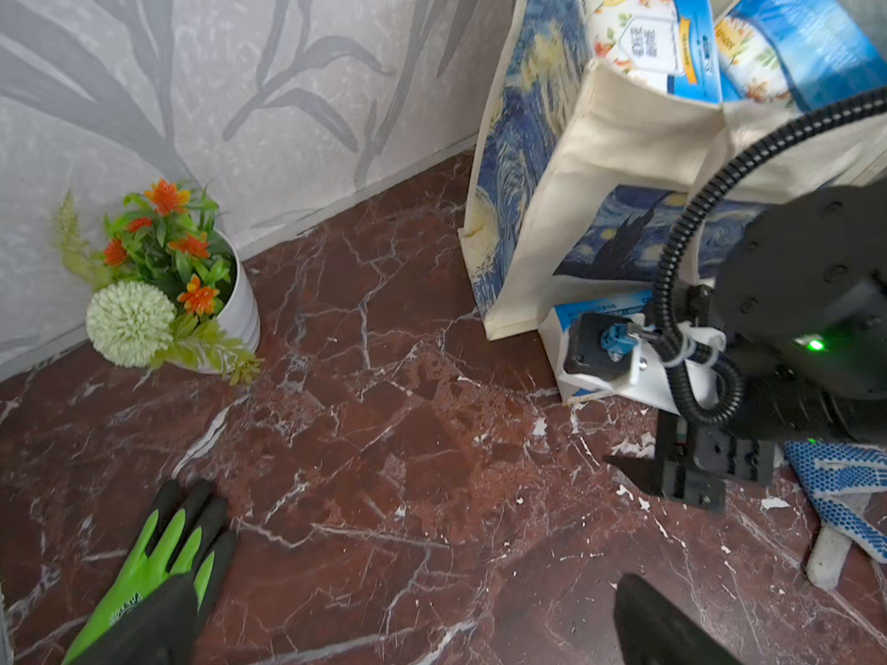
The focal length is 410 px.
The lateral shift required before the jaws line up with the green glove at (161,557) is 23.4 cm to the left.
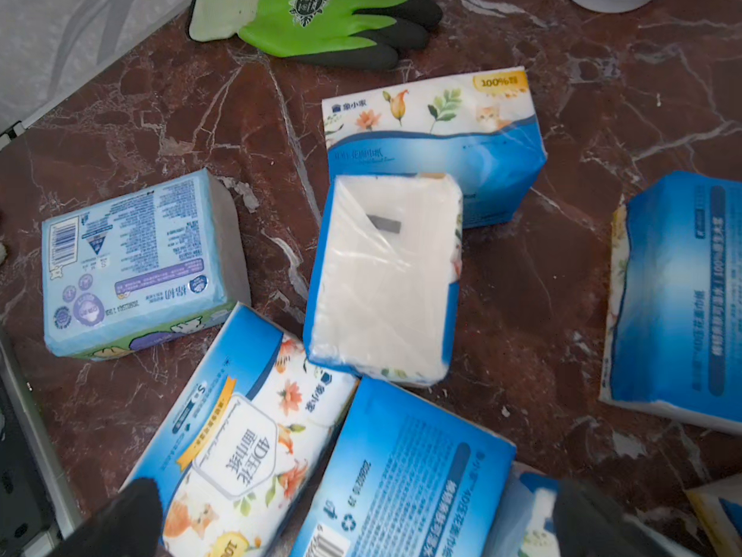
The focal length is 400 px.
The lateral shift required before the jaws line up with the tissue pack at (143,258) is 15.1 cm to the left.
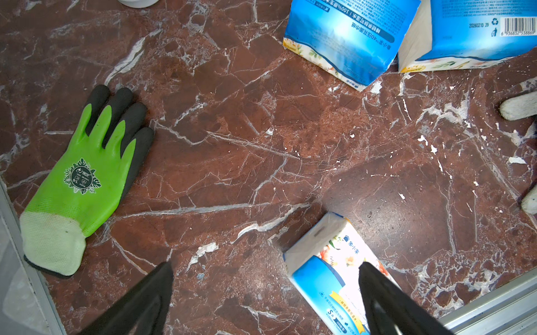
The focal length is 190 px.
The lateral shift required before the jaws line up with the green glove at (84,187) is 24.2 cm to the left.
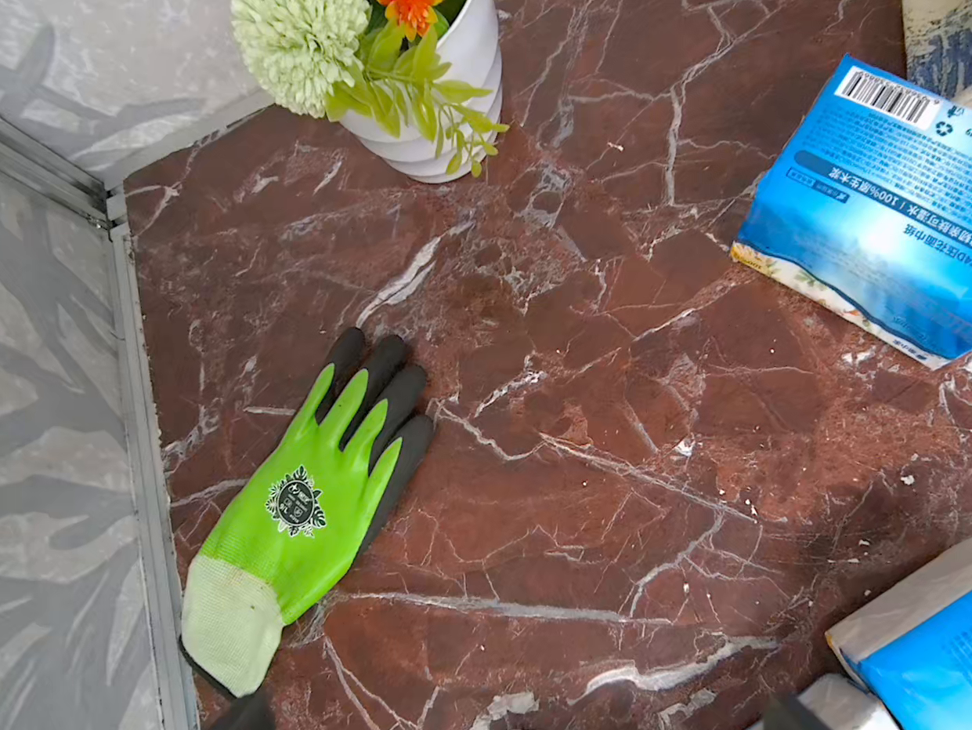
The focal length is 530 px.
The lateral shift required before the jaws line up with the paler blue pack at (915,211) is 18.9 cm to the right.
